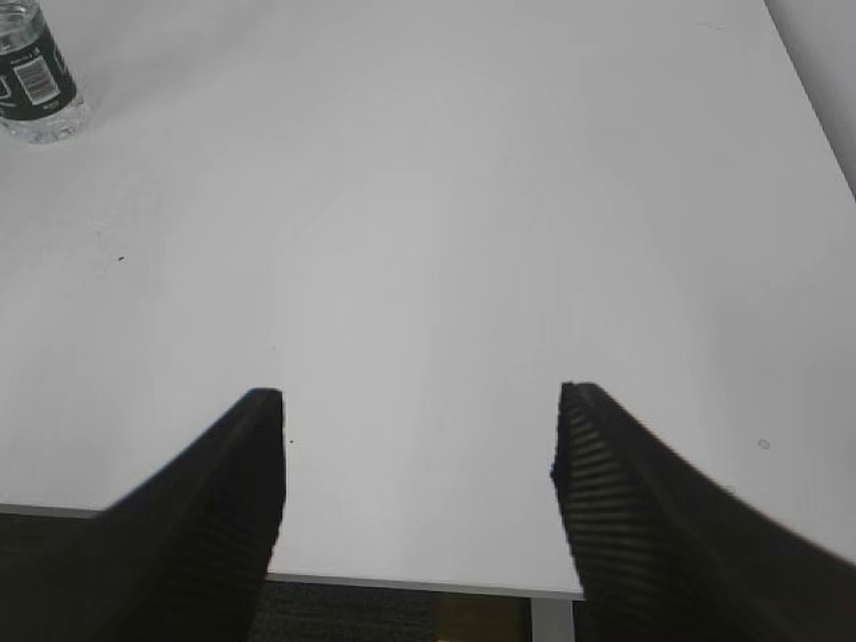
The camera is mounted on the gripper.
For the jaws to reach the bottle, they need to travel 24 centimetres left, 1 centimetre up and 34 centimetres forward.
